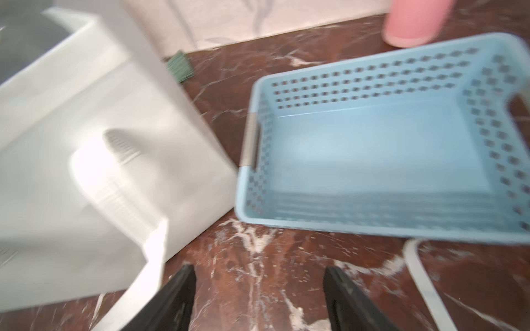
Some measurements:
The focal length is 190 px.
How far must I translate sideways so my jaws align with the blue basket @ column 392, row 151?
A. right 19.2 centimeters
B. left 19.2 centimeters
A
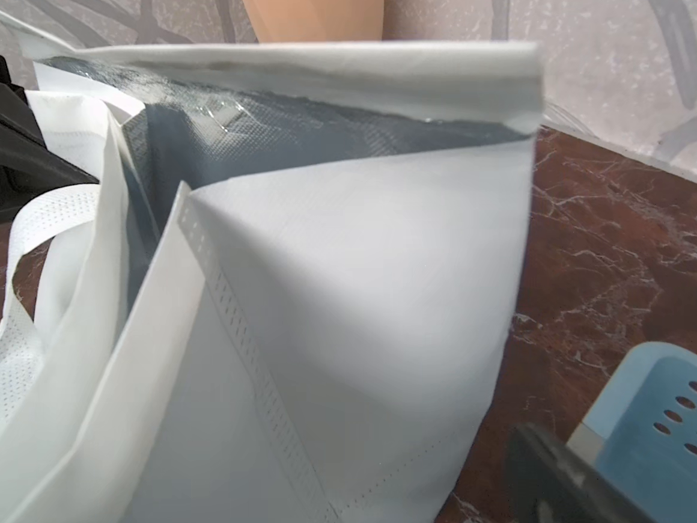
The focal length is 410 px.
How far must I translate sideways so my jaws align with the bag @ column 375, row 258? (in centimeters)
Right 1.5 centimeters.
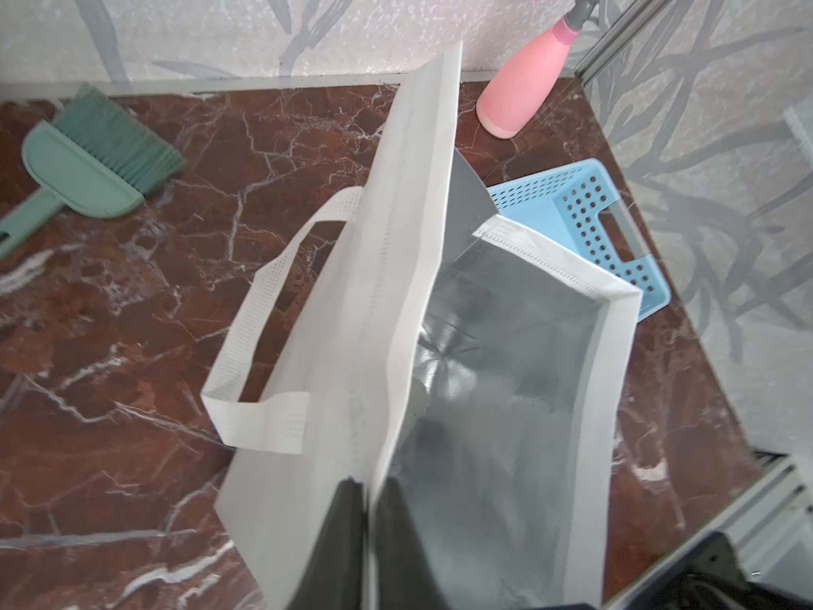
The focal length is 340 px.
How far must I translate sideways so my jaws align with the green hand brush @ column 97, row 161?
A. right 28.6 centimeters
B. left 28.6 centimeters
B
